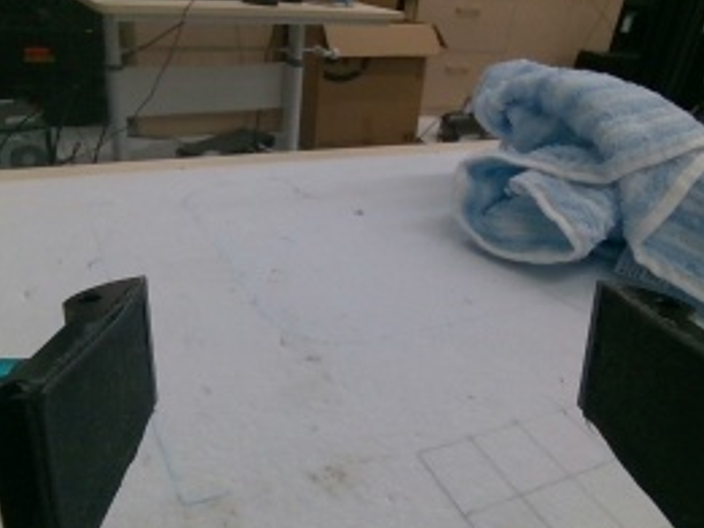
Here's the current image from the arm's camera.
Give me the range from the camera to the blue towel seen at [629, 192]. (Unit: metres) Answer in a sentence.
Along the camera's viewing axis, the blue towel seen at [629, 192] is 0.285 metres out.
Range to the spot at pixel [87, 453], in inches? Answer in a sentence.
The range from the camera to the spot at pixel [87, 453] is 2.7 inches.
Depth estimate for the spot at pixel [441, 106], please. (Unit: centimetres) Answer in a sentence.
From the viewpoint of this photo, the spot at pixel [441, 106] is 290.8 centimetres away.
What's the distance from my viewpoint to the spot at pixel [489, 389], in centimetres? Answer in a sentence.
The camera sees the spot at pixel [489, 389] at a depth of 21.1 centimetres.
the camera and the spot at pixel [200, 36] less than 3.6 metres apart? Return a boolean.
true
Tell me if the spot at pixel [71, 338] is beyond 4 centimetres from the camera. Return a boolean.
true
